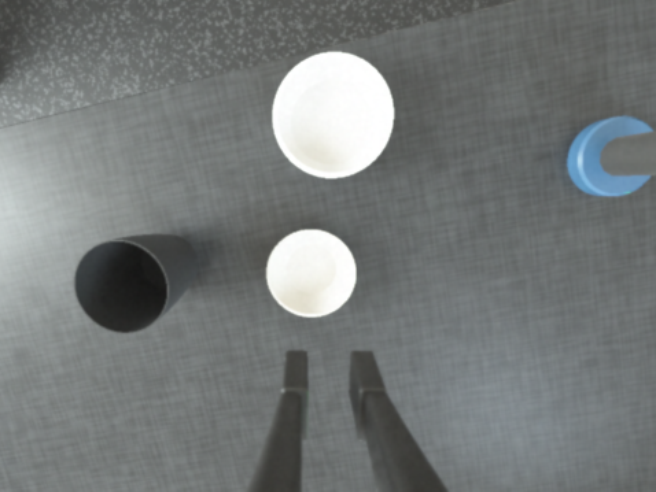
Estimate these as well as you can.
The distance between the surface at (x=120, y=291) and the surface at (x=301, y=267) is 22cm.
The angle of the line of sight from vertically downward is 9°.
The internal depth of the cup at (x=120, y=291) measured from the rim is 12cm.
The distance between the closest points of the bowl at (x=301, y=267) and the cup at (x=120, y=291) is 9cm.
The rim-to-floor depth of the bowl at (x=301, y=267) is 3cm.
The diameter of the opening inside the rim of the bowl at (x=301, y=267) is 10cm.
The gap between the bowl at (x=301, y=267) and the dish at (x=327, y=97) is 6cm.
